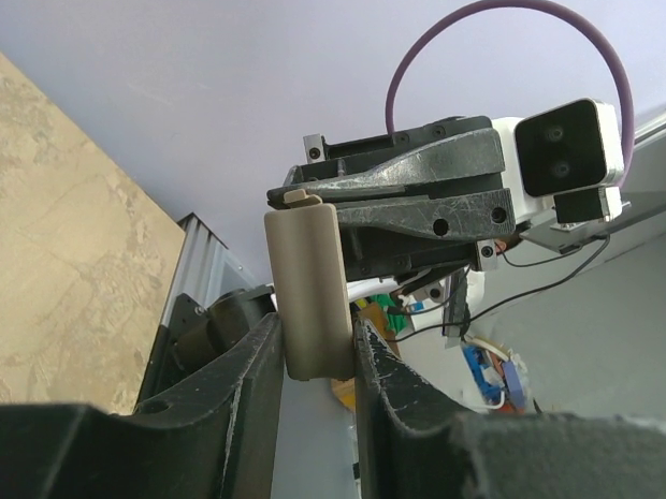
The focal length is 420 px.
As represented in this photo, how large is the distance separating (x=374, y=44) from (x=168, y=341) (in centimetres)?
50.6

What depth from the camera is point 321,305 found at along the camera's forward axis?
0.131 metres

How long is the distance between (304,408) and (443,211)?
0.668 m

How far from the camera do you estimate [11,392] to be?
35.1 centimetres

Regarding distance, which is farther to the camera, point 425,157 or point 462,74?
point 462,74

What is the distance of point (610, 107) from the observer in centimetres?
19.3

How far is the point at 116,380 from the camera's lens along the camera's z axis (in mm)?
449

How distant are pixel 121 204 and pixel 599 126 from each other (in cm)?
59.1

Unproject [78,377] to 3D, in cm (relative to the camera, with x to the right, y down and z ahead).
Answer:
(-24.9, 12.6, 41.1)

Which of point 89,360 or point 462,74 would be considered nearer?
point 89,360

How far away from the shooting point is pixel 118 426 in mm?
40

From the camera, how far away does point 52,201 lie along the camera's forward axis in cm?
48.8

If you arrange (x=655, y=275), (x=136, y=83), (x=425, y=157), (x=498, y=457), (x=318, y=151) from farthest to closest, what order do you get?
(x=655, y=275)
(x=136, y=83)
(x=318, y=151)
(x=425, y=157)
(x=498, y=457)

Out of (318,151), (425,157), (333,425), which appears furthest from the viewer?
(333,425)

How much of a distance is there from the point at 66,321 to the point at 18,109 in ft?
0.909

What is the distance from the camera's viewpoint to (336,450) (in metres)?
0.794

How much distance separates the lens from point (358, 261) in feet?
0.668

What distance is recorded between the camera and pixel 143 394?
46.9cm

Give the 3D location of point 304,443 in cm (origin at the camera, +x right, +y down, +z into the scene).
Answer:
(-4.8, 33.0, 70.6)

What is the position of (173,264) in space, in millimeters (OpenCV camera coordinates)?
(-244, 23, 643)

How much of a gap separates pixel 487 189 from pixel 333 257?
10.9 cm

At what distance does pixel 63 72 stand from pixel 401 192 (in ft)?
2.024

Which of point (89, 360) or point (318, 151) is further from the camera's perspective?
point (89, 360)
